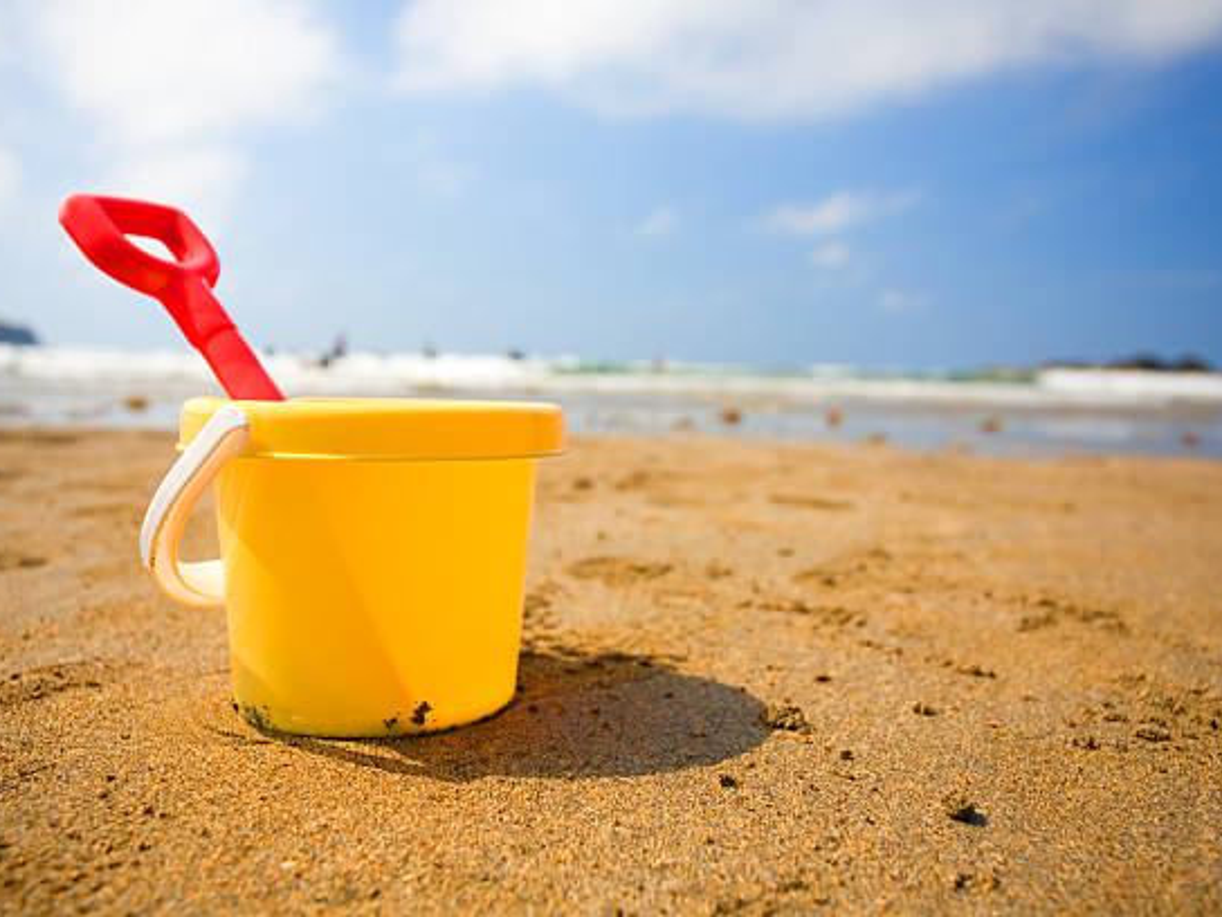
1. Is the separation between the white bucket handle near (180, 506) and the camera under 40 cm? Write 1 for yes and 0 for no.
0
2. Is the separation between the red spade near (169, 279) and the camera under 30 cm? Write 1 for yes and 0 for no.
0
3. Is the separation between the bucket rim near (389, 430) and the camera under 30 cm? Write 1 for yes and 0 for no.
0
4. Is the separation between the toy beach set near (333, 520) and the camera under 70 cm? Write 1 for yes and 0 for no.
1
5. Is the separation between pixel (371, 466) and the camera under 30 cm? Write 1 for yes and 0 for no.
0
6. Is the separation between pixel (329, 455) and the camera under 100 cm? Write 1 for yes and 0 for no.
1
